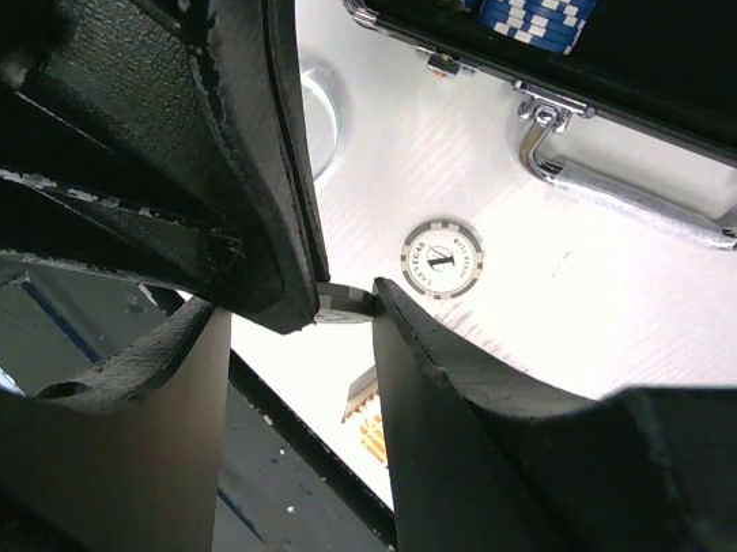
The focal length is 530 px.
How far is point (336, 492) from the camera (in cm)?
30.7
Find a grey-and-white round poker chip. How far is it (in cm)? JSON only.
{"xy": [442, 253], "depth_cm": 26.4}
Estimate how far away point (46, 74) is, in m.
0.077
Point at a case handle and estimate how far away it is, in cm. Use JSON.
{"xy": [638, 204], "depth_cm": 23.2}
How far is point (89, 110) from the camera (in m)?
0.082
